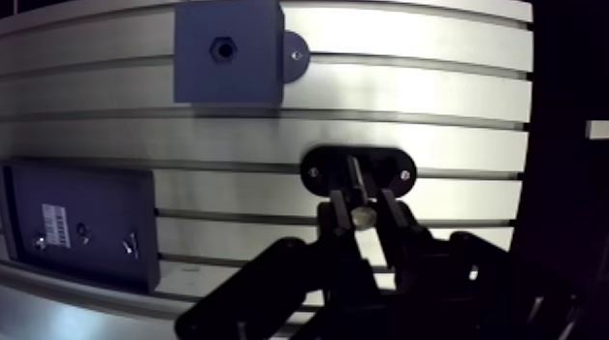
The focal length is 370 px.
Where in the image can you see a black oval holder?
[360,170]

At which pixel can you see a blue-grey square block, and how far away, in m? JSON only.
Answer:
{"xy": [227, 52], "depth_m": 0.255}

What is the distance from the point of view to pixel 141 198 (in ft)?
1.104

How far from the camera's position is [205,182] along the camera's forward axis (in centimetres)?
34.2

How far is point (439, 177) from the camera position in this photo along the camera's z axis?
33.7 centimetres

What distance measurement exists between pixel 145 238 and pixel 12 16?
1.011 ft

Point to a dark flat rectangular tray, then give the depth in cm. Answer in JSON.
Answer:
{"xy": [80, 221], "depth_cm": 35.1}

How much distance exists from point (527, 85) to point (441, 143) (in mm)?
108

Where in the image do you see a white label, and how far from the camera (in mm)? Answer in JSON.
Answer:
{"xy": [55, 220], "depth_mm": 352}

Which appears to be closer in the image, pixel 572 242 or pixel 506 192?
pixel 506 192

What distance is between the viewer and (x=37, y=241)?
349 millimetres

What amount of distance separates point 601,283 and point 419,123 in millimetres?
1715

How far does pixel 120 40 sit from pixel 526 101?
396mm

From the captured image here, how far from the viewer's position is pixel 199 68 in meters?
0.249

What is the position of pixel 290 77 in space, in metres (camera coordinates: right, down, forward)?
(-0.012, -0.079, 0.308)

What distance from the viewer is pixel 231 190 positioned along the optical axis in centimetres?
34.3

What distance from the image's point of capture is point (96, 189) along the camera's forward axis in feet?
1.123

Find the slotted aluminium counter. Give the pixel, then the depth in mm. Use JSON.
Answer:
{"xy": [421, 89], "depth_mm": 314}

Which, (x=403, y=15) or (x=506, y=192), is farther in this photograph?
(x=506, y=192)

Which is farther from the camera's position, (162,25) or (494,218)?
(494,218)

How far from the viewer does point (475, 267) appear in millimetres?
127

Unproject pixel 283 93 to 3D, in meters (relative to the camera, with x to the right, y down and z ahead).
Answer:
(-0.018, -0.066, 0.317)
